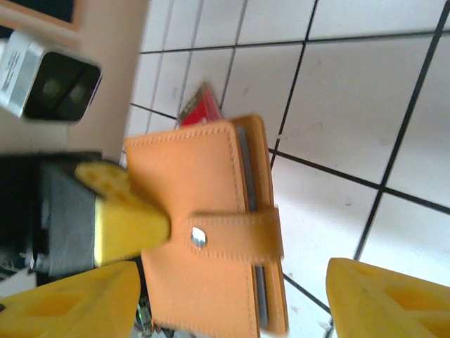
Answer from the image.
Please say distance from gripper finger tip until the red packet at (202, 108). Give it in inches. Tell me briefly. The gap between the jaw tips and the red packet at (202, 108) is about 11.3in.
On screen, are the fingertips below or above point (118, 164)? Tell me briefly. The fingertips appear below point (118, 164) in the photo.
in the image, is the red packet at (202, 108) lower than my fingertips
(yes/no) No.
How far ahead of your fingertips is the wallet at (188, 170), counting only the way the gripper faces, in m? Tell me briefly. For the fingertips to be even with the wallet at (188, 170), the arm must advance 0.049m.
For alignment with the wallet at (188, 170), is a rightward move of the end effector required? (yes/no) no
